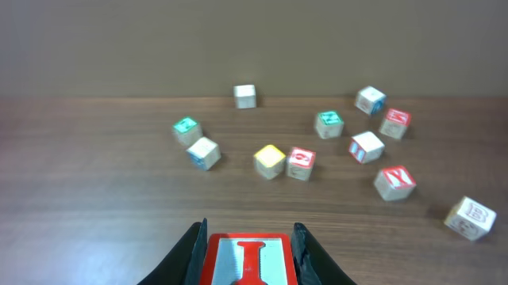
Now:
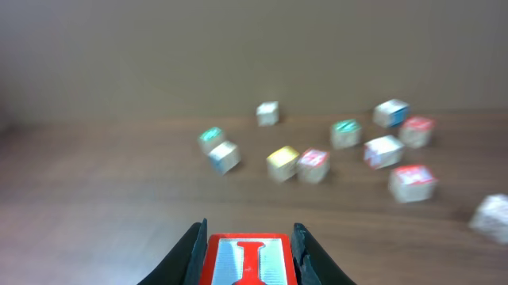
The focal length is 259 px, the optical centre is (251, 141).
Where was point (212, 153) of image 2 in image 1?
[191, 149]
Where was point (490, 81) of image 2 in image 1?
[463, 71]
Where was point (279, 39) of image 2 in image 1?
[262, 16]
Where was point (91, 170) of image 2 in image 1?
[42, 168]
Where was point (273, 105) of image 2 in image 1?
[250, 89]
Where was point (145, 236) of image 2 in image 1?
[126, 251]
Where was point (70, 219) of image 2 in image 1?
[27, 235]
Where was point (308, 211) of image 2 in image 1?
[298, 214]
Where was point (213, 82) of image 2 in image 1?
[182, 59]
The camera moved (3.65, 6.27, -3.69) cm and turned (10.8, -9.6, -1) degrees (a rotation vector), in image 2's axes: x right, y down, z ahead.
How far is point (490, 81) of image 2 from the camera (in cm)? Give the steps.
Match in image 1: (463, 71)
Lens distortion: small
With the camera's turn undone = (463, 71) rotated by (-10.8, 9.6, 1) degrees = (539, 119)
Shift in x = 539 - 490 = 49 px
Pixels from centre = 539 - 251 = 288 px
Depth = (focal length × move right - pixels from centre × move ahead) / shift = (259 × 3.65 - 288 × (-3.69)) / 49 = (945.35 - (-1062.72)) / 49 = 2008.07 / 49 = 41.0 cm
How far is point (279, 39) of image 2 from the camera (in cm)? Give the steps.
Match in image 1: (262, 16)
Lens distortion: small
With the camera's turn undone = (262, 16) rotated by (-10.8, 9.6, 1) degrees = (306, 70)
Shift in y = 70 - 39 = 31 px
Pixels from centre = 70 - 141 = -71 px
Depth = (focal length × move down - pixels from centre × move ahead) / shift = (259 × 6.27 - (-71) × (-3.69)) / 31 = (1623.93 - 261.99) / 31 = 1361.94 / 31 = 43.9 cm
